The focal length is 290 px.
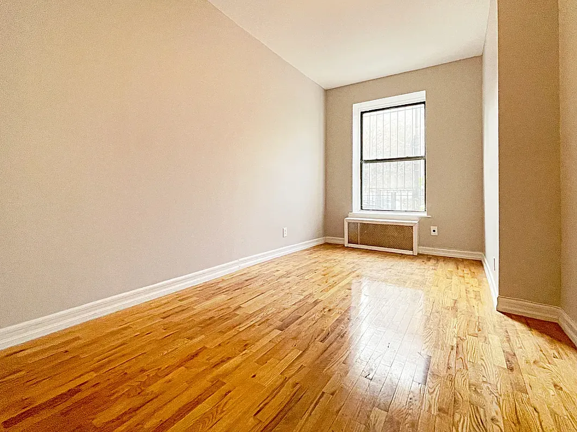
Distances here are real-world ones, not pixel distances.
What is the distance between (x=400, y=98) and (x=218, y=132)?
119 inches

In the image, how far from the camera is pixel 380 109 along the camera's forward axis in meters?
4.74

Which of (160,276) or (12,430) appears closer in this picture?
(12,430)

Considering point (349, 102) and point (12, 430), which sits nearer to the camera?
point (12, 430)

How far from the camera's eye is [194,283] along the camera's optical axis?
2.70 meters

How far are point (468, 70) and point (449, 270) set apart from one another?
2.71 m

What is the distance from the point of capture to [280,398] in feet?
3.81

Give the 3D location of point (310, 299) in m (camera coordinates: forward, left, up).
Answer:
(2.31, -0.17, -0.67)

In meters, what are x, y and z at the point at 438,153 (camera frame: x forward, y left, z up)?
(4.10, -2.14, 0.89)

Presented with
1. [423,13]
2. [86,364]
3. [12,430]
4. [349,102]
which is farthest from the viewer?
[349,102]

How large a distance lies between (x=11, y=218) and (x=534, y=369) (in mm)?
2822

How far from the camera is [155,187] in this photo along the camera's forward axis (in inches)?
92.6

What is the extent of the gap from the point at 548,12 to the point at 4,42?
329 cm

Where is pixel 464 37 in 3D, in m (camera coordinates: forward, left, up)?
(3.36, -2.06, 2.09)

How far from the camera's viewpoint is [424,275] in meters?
3.02

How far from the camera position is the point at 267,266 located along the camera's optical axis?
133 inches

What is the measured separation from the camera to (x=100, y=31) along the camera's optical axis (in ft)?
6.53

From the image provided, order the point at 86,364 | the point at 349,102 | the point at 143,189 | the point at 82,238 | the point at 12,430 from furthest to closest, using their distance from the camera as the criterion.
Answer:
the point at 349,102, the point at 143,189, the point at 82,238, the point at 86,364, the point at 12,430

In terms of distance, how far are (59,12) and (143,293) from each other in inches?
77.1

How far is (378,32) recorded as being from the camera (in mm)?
3255

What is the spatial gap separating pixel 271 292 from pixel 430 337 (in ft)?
4.17

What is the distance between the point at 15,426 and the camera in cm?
103

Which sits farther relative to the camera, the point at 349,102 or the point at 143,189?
the point at 349,102
